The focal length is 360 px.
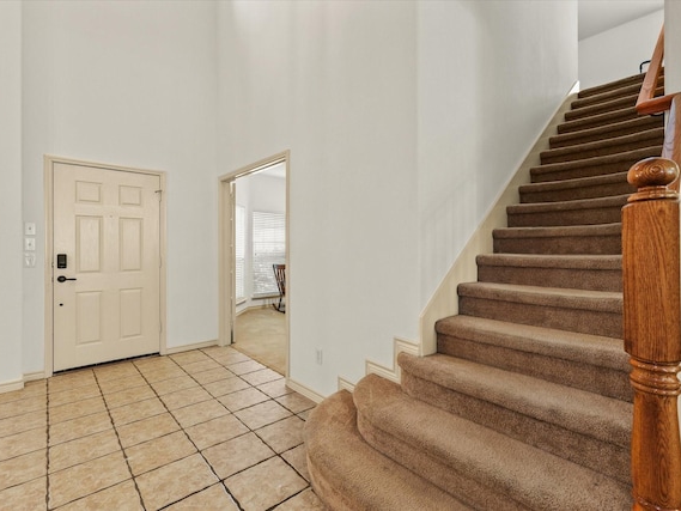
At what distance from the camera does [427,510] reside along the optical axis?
4.45ft

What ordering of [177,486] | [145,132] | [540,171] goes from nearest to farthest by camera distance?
[177,486], [540,171], [145,132]

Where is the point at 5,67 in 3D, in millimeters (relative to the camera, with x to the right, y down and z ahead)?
(-2887, -1624, 3157)

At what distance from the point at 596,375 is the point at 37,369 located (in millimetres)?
4419

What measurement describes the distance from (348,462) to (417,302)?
0.94 metres

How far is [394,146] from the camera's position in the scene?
2.23 m

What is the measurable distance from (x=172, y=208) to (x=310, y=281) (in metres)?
2.23

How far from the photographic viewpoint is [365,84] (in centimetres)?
241

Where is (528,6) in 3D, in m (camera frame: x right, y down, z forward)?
(1.74, -2.30, 3.23)

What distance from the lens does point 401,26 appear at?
2186mm

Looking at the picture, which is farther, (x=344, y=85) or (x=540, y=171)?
(x=540, y=171)

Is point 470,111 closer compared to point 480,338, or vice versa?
point 480,338

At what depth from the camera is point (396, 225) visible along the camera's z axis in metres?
2.23

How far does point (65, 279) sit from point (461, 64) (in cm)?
402

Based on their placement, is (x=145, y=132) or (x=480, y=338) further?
(x=145, y=132)

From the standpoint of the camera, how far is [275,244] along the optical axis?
767 centimetres

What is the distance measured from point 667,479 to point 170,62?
5123 mm

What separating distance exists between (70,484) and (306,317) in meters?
1.70

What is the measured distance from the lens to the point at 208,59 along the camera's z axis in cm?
443

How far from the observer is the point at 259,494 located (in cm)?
180

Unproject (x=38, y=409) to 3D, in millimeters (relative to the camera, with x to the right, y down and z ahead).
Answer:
(-2292, 1175, 2779)

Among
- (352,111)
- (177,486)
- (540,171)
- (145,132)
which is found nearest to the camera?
(177,486)

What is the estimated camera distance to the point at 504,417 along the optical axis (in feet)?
5.11
